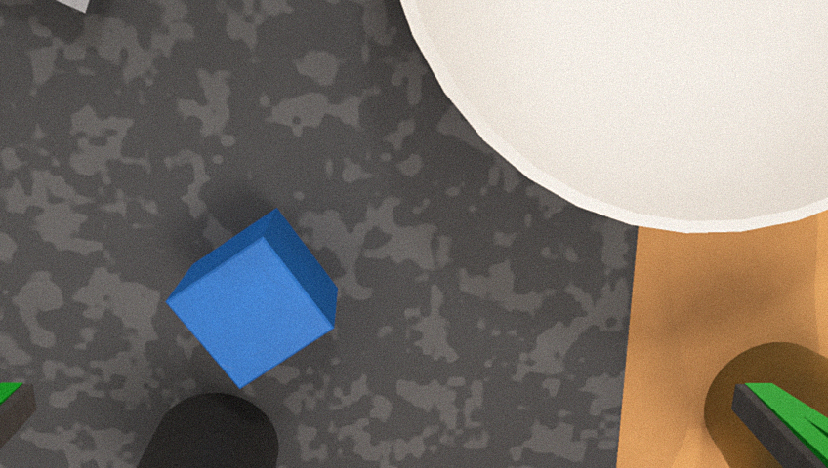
> How much further along its pointing direction must the tool tip go to reach the level of the block?
(A) 146 mm
(B) 81 mm
B
> Please say if the block is on the left or right of the tool.
(A) right
(B) left
B
> For the fingers to point straight at the spot at (740, 39), how much horizontal and vertical travel is needed?
(A) left by 100 mm and down by 47 mm
(B) right by 100 mm and down by 47 mm
(C) right by 100 mm and up by 47 mm
(D) left by 100 mm and up by 47 mm
C
